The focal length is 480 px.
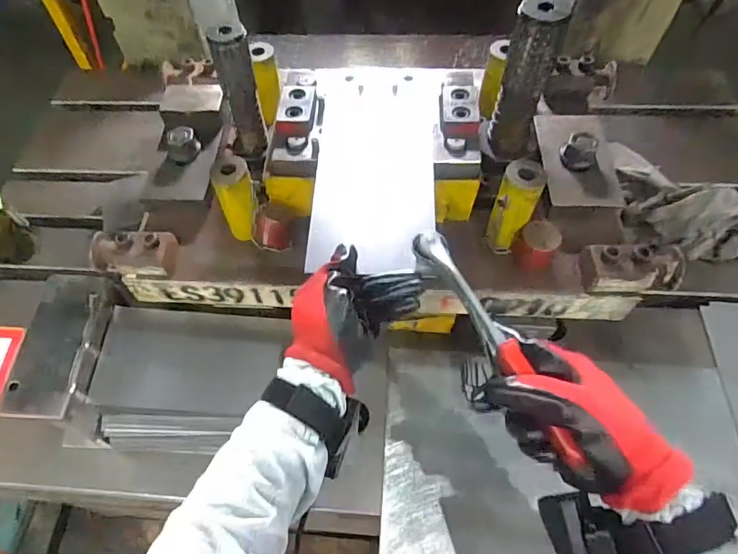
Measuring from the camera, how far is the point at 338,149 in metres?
0.529

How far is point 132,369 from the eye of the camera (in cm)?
54.2

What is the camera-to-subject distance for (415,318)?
0.600 meters

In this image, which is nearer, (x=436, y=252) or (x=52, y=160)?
(x=436, y=252)

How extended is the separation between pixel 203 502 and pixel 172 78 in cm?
62.0

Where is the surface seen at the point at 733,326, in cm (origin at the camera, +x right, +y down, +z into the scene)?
(47.0, 6.7, 65.1)

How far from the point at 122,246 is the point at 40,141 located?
21.02 inches

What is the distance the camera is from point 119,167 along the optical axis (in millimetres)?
833

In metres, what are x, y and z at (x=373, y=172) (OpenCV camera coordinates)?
(0.004, -0.108, 0.512)

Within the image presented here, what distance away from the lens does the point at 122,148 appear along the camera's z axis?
851 mm

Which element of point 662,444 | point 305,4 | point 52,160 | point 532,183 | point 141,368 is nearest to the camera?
point 662,444

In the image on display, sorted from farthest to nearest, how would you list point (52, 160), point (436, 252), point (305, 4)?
point (305, 4) > point (52, 160) > point (436, 252)

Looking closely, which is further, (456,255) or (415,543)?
(456,255)

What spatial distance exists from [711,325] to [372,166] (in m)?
0.499

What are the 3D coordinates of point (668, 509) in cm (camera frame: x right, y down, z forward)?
(18.1, 14.2, 29.5)

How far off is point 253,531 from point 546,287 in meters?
0.397

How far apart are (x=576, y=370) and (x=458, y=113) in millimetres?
315

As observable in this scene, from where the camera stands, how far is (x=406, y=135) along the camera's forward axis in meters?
0.540

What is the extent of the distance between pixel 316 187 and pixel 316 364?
20.8 cm

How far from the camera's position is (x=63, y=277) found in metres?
0.526

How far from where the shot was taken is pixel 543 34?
460 mm

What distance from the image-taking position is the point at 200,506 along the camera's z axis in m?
0.305

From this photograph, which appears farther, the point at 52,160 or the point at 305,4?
the point at 305,4
